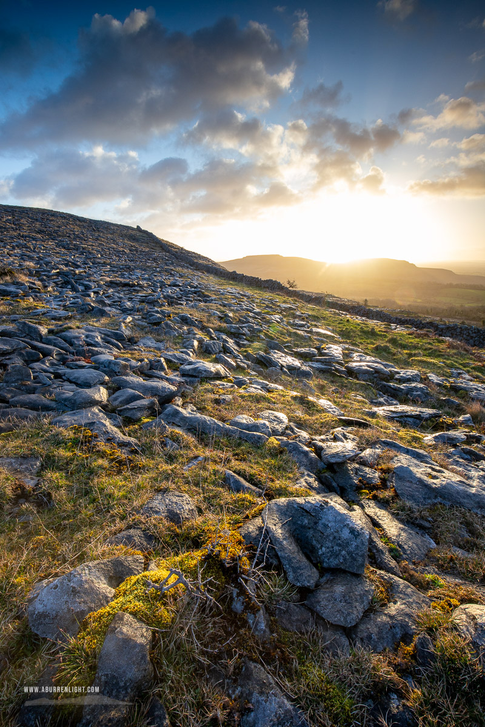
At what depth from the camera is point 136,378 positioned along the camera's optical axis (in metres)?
6.58

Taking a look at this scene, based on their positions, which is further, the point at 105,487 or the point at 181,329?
the point at 181,329

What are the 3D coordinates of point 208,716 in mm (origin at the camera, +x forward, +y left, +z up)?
(2029, 239, -2463)

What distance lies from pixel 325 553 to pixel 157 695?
6.24 feet

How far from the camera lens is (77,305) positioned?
11.4 m

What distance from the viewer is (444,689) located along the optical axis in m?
2.21

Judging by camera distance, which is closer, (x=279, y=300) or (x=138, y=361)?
(x=138, y=361)

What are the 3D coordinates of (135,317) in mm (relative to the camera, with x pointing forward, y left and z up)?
(11781, 4332, 1878)

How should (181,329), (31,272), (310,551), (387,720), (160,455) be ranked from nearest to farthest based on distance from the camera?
1. (387,720)
2. (310,551)
3. (160,455)
4. (181,329)
5. (31,272)

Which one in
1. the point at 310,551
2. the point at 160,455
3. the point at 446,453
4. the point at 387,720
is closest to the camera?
the point at 387,720

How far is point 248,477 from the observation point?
452cm

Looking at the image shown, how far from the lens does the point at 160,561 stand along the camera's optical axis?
2963mm

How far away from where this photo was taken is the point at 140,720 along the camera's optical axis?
1970mm

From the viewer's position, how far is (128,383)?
20.9 feet

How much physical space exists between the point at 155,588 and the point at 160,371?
5464 mm

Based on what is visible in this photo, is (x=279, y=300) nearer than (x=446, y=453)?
No

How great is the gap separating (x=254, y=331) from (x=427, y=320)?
17258 mm

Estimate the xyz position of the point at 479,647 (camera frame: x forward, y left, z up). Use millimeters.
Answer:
(2361, -1926, -2305)

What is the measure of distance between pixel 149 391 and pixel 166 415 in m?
0.83

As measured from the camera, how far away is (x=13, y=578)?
264 centimetres

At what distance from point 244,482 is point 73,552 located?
7.23ft

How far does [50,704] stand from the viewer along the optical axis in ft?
6.39

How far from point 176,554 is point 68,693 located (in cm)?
127
